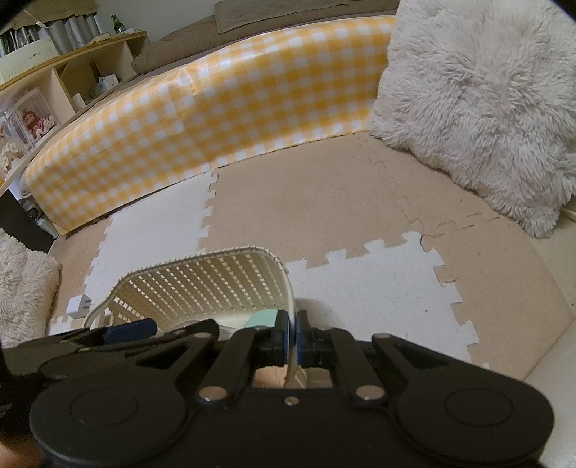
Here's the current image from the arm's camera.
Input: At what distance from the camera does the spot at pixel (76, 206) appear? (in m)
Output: 0.500
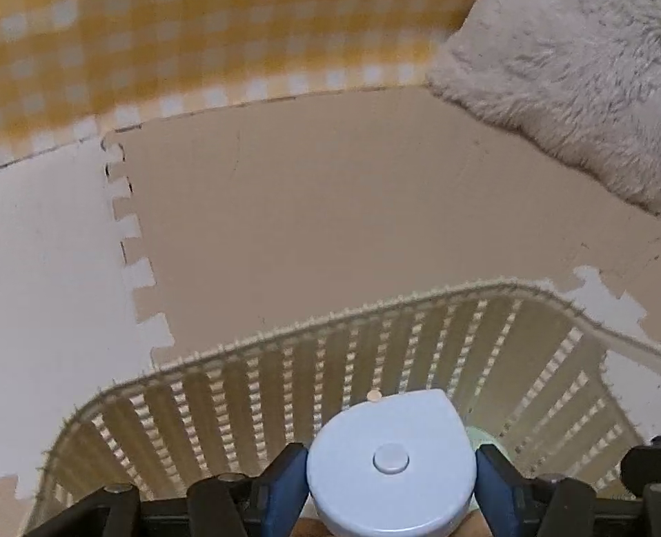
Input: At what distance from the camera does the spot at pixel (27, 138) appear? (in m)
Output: 0.373
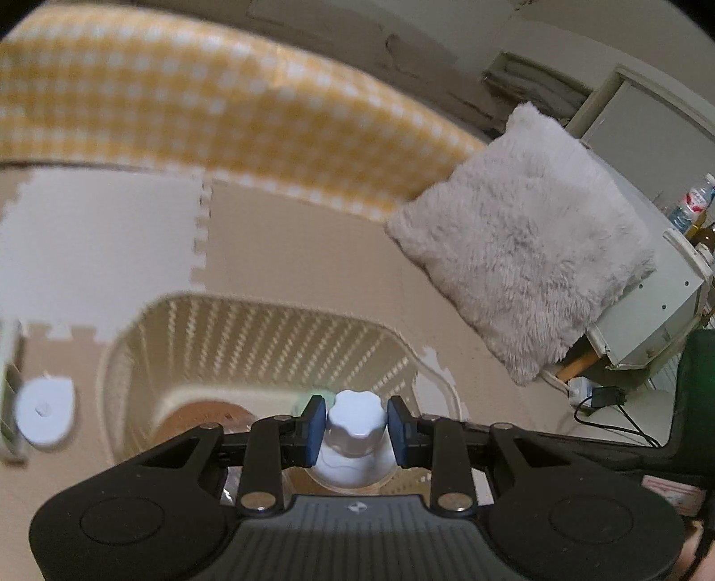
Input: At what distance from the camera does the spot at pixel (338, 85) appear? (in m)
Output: 0.355
